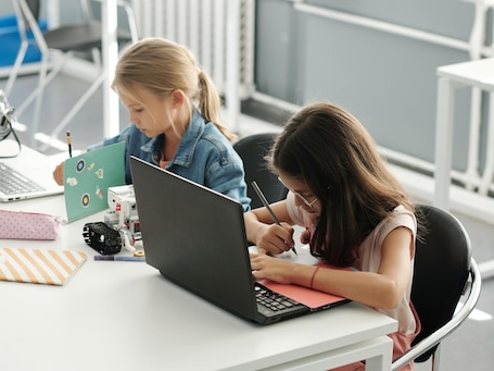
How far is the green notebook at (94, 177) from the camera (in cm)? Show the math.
Opposite edges: (123, 142), (68, 222)
Actual size across the line of sight ≈ 22.6 cm
Apparent size = √((123 - 68)² + (222 - 142)²) = 97 px
Focal length ≈ 1070 px
Depth = focal length · actual size / apparent size = 1070 · 22.6 / 97 = 249.3 cm
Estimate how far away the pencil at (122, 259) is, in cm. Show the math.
Opposite edges: (93, 257), (144, 259)
Actual size across the line of sight ≈ 10.8 cm
Apparent size = √((144 - 93)² + (259 - 257)²) = 51 px
Depth = focal length · actual size / apparent size = 1070 · 10.8 / 51 = 226.6 cm
